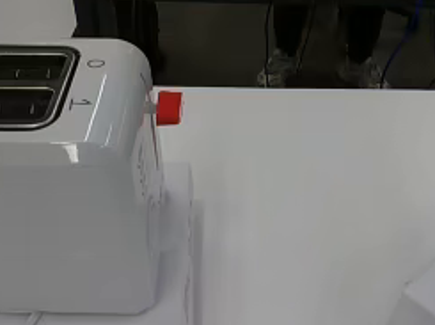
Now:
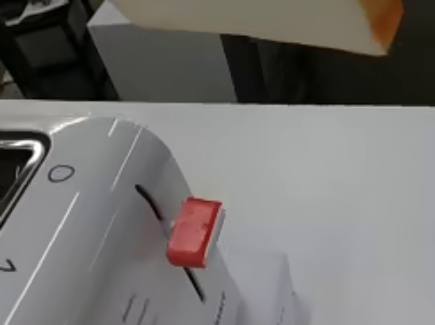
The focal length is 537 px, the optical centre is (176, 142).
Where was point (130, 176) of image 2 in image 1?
[137, 67]
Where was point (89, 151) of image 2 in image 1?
[109, 53]
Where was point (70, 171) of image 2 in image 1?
[101, 62]
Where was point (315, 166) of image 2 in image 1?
[194, 122]
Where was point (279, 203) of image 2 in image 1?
[172, 145]
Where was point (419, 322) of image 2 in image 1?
[271, 202]
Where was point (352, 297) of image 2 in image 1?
[229, 193]
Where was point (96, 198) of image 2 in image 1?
[124, 74]
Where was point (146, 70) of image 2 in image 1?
out of view
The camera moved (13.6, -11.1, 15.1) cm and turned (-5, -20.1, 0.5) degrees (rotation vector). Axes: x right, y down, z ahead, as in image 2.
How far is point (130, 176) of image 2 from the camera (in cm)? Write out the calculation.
Same point in image 1: (137, 67)
Lens distortion: small
Corrected for the turn = (137, 67) rotated by (5, 20.1, -0.5) degrees = (330, 14)
Parallax in x = 330 − 130 = 200 px
Pixels from centre = 330 − 176 = 154 px
Depth = (focal length × move right − pixels from centre × move ahead) / parallax = (537 × 13.6 − 154 × 15.1) / 200 = (7303.2 − 2325.4) / 200 = 4977.8 / 200 = 24.9 cm
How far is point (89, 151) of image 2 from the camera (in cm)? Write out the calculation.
Same point in image 1: (109, 53)
Lens distortion: small
Corrected for the turn = (109, 53) rotated by (5, 20.1, -0.5) degrees = (299, 1)
Parallax in x = 299 − 89 = 210 px
Pixels from centre = 299 − 176 = 123 px
Depth = (focal length × move right − pixels from centre × move ahead) / parallax = (537 × 13.6 − 123 × 15.1) / 210 = (7303.2 − 1857.3) / 210 = 5445.9 / 210 = 25.9 cm
